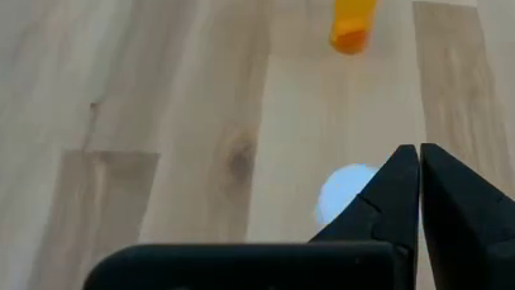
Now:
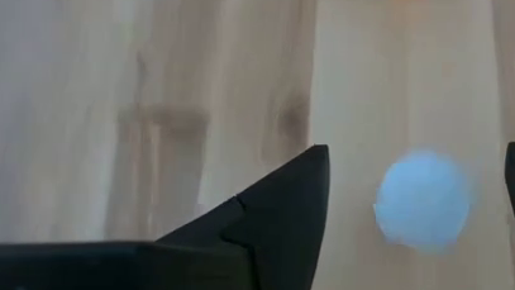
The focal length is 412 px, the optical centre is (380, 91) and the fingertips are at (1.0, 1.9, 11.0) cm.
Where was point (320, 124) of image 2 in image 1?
[267, 164]
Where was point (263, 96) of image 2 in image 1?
[212, 140]
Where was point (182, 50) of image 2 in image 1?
[135, 100]
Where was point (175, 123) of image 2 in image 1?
[121, 164]
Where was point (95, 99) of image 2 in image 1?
[39, 142]
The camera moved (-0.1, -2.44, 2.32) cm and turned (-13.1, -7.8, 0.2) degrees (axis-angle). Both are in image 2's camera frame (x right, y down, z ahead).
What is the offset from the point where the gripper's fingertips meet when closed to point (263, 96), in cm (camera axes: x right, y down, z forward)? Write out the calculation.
Match in image 1: (212, 140)
Lens distortion: small
With the camera's turn undone = (212, 140) rotated by (13.1, 7.8, -0.2) degrees = (275, 46)
Shift in y = 46 - 96 = -50 px
Pixels from centre = 46 - 91 = -45 px
Depth = (focal length * move down - pixels from centre * move ahead) / shift = (412 * (-2.44) - (-45) * 2.32) / (-50) = (-1005.28 - (-104.4)) / (-50) = -900.88 / (-50) = 18.0 cm
Right of the camera = (x - centre x) * depth / focal length = (263 - 380) * 18.0 / 412 = -5.1 cm
Down from the camera = (y - centre y) * depth / focal length = (96 - 91) * 18.0 / 412 = 0.2 cm
Offset = (right, down, depth) - fingertips = (-5.1, 0.2, 18.0) - (1.0, 1.9, 11.0) = (-6.1, -1.7, 7.0) cm
Would the fingertips close on that exact spot? no
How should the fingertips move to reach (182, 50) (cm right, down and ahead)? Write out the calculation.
Match in image 1: (135, 100)
Lens distortion: small
With the camera's turn undone = (135, 100) rotated by (13.1, 7.8, -0.2) degrees = (202, 8)
Shift in y = 8 - 50 = -42 px
Pixels from centre = 8 - 91 = -83 px
Depth = (focal length * move down - pixels from centre * move ahead) / shift = (412 * (-2.44) - (-83) * 2.32) / (-42) = (-1005.28 - (-192.56)) / (-42) = -812.72 / (-42) = 19.4 cm
Right of the camera = (x - centre x) * depth / focal length = (182 - 380) * 19.4 / 412 = -9.3 cm
Down from the camera = (y - centre y) * depth / focal length = (50 - 91) * 19.4 / 412 = -1.9 cm
Offset = (right, down, depth) - fingertips = (-9.3, -1.9, 19.4) - (1.0, 1.9, 11.0) = (-10.3, -3.8, 8.4) cm
Would the fingertips close on that exact spot? no
